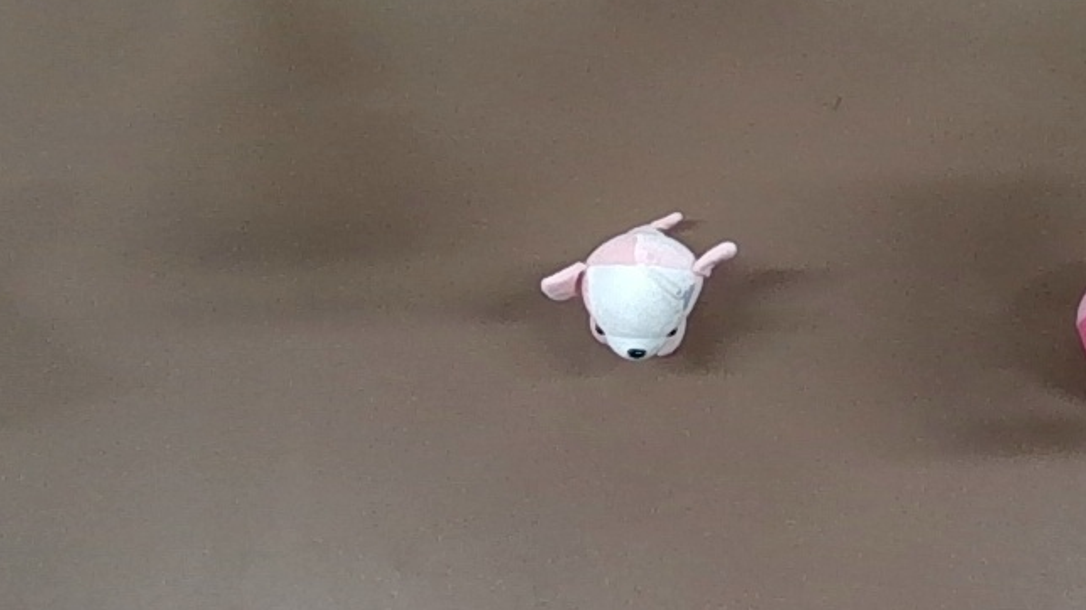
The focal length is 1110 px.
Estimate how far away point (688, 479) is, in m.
1.059
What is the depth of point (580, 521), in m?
1.046
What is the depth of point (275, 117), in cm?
120.4
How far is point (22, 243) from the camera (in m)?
1.154
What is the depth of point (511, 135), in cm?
119.4
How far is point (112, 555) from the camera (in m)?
1.042
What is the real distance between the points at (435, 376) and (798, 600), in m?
0.410
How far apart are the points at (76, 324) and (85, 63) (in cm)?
30.6
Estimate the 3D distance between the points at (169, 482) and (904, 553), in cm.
70.0
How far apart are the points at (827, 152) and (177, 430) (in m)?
0.707
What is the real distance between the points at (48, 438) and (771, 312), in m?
0.717
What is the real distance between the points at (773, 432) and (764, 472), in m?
0.039
